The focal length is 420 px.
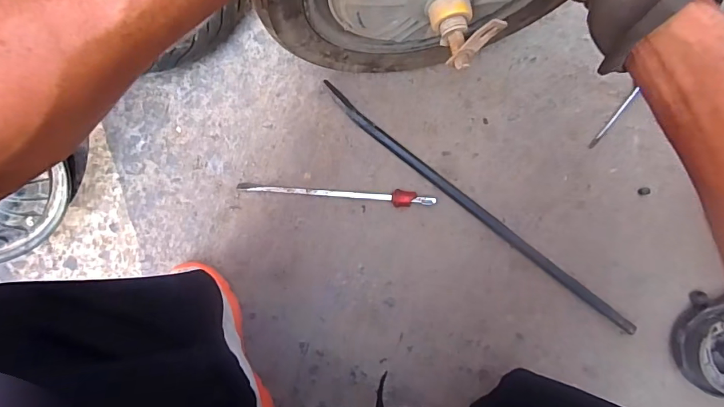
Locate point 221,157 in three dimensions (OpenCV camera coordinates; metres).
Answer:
(-0.201, -0.066, 0.586)

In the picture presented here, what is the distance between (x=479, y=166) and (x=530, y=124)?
8.9 centimetres

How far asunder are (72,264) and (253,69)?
38.8cm

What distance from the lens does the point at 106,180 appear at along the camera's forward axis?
1.916ft

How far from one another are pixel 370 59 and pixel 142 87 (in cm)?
32.5

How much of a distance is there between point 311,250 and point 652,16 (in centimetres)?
45.8

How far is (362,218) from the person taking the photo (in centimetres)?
59.5

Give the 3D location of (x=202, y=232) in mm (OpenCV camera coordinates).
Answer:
(-230, 41, 595)

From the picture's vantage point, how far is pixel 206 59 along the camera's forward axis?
571mm

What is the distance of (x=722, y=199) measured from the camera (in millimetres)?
263

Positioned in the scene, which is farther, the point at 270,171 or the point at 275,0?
the point at 270,171

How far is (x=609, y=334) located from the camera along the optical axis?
2.011ft

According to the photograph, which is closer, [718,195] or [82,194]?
[718,195]

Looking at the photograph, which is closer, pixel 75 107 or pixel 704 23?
pixel 75 107

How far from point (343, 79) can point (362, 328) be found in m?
0.35

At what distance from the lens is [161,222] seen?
1.941ft

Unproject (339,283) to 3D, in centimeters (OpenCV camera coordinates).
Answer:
(-3.3, 11.5, 60.3)

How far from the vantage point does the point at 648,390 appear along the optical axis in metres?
0.63

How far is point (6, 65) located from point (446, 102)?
1.632ft

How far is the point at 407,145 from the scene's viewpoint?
590 millimetres

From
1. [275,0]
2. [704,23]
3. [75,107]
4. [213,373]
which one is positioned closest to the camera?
[75,107]

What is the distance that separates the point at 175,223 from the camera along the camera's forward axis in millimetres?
592

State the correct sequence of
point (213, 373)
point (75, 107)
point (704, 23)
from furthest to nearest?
1. point (213, 373)
2. point (704, 23)
3. point (75, 107)
